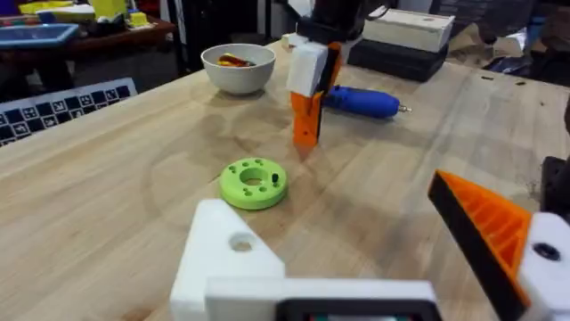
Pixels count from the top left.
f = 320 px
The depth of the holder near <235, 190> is 40.5cm.
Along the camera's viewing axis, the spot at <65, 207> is 40.1cm out.
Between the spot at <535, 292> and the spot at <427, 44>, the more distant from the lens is the spot at <427, 44>.
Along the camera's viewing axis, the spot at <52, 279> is 32.1cm out.
